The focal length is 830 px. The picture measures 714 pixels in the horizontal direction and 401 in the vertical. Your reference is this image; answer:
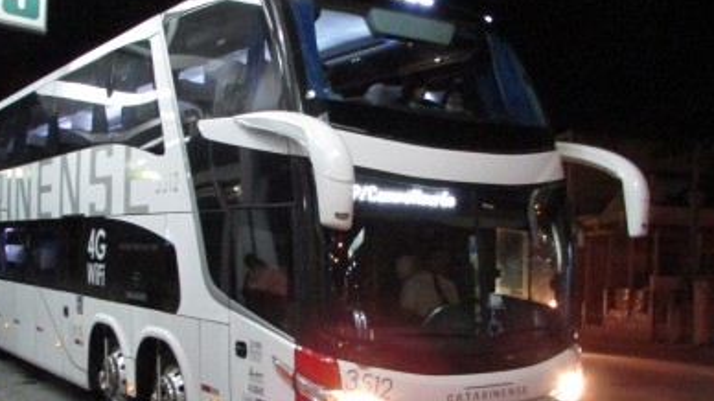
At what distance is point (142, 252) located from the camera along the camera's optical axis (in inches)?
307

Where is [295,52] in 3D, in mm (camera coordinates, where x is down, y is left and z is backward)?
(-1042, 438, -5866)

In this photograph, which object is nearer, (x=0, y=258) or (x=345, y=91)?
(x=345, y=91)

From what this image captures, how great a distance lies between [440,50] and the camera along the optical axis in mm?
6912

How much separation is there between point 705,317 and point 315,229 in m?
17.4

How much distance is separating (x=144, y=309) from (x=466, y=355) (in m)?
3.47

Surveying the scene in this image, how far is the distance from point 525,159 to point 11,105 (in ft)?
28.2

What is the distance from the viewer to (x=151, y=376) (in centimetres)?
799

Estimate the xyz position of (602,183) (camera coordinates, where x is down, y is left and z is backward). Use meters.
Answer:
(-0.53, -7.67, -26.63)

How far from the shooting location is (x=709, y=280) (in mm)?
20488

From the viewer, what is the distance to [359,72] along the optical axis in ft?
21.4

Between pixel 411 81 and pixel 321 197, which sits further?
pixel 411 81

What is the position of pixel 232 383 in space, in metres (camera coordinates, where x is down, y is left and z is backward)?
(1.39, 0.94, -6.20)

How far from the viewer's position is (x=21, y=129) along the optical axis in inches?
455

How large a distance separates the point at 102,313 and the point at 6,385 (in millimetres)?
3059

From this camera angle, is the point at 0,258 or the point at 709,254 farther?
the point at 709,254

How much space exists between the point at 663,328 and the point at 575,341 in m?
16.3

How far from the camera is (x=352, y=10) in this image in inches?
258

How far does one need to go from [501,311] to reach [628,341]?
16923mm

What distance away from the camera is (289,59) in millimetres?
5838

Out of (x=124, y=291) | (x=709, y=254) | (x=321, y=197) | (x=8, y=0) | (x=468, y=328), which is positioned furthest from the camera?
(x=709, y=254)

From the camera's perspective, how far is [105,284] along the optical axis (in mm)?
8640

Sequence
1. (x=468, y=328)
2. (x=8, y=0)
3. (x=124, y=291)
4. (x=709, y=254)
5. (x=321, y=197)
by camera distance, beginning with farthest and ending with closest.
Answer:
(x=709, y=254)
(x=8, y=0)
(x=124, y=291)
(x=468, y=328)
(x=321, y=197)
